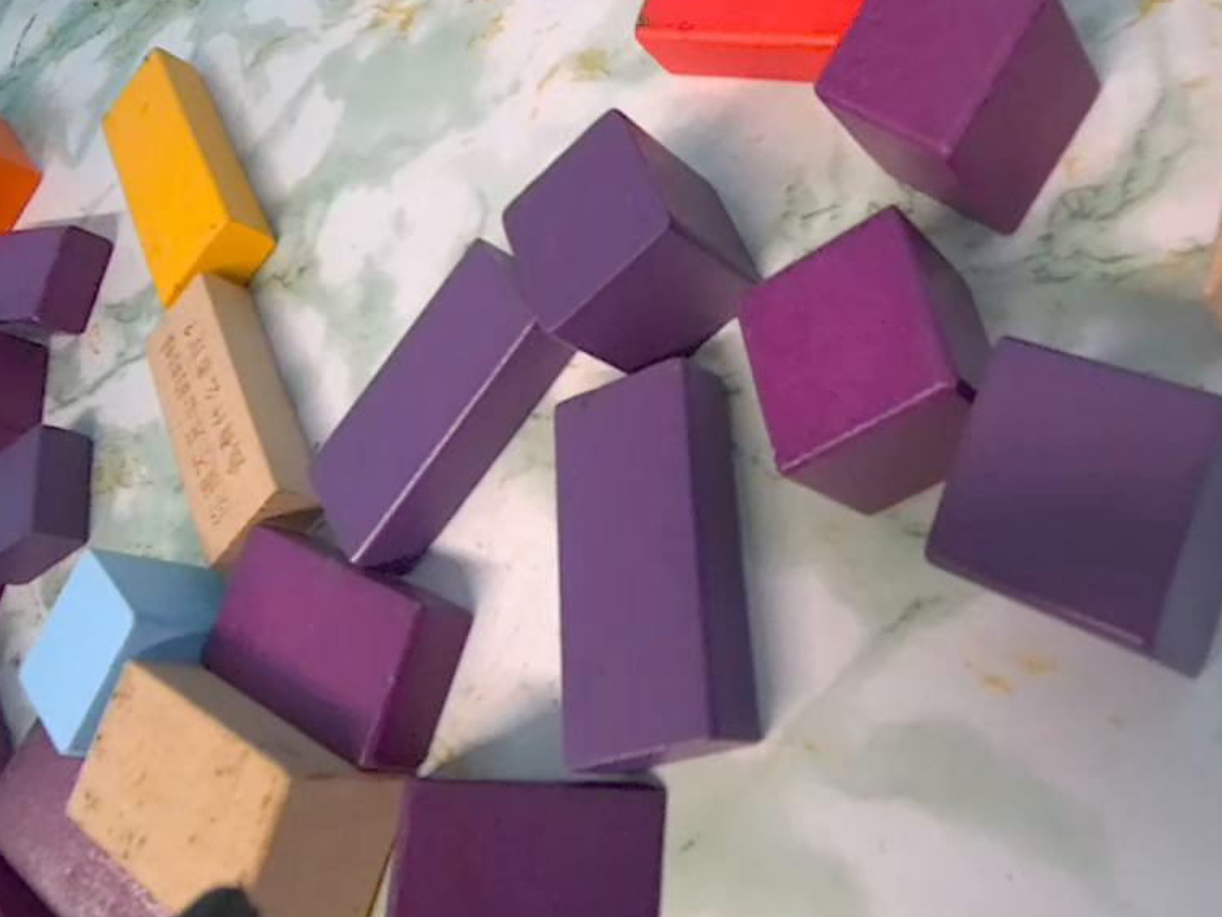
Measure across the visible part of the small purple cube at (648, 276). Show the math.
Physical size ≈ 4.1 cm
Edges: (542, 170), (709, 337)
Size in pixels = √((709 - 542)² + (337 - 170)²) = 236 px
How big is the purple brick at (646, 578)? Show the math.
Physical size ≈ 5.9 cm
Edges: (625, 378), (665, 759)
Size in pixels = √((665 - 625)² + (759 - 378)²) = 383 px
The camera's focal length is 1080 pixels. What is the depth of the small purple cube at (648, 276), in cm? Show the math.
Depth = focal length × physical size / size in pixels = 1080 × 4.1 / 236 = 18.8 cm
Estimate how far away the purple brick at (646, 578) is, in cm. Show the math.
Depth = focal length × physical size / size in pixels = 1080 × 5.9 / 383 = 16.6 cm
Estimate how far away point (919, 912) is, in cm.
15.2
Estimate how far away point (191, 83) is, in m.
0.317
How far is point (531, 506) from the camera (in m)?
0.211
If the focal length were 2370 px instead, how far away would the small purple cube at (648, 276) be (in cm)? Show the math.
Depth = focal length × physical size / size in pixels = 2370 × 4.1 / 236 = 41.2 cm
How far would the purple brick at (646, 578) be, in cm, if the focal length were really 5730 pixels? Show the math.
Depth = focal length × physical size / size in pixels = 5730 × 5.9 / 383 = 88.3 cm
